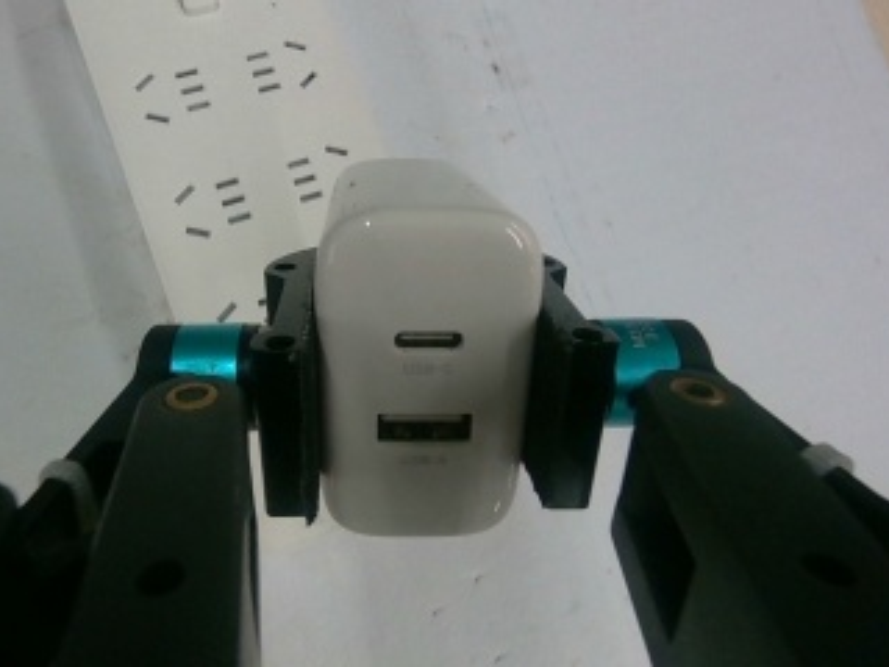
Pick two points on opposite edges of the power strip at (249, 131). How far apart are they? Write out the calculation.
Physical size ≈ 8.5 cm
Edge pixels: (127, 173), (361, 93)
Apparent size = √((361 − 127)² + (173 − 93)²) = 247 px
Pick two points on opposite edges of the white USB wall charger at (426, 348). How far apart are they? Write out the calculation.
Physical size ≈ 3.1 cm
Edge pixels: (323, 348), (532, 348)
Apparent size = 532 − 323 = 209 px
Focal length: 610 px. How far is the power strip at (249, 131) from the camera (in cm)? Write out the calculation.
Depth = focal length × physical size / apparent size = 610 × 8.5 / 247 = 21.0 cm
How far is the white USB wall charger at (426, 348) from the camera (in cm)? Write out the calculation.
Depth = focal length × physical size / apparent size = 610 × 3.1 / 209 = 9.0 cm
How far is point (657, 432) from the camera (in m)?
0.07
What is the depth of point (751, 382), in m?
0.25
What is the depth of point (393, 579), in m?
0.21
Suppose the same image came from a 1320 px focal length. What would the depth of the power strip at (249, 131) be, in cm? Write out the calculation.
Depth = focal length × physical size / apparent size = 1320 × 8.5 / 247 = 45.4 cm
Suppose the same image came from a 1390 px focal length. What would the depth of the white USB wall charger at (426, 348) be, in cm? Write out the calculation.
Depth = focal length × physical size / apparent size = 1390 × 3.1 / 209 = 20.6 cm
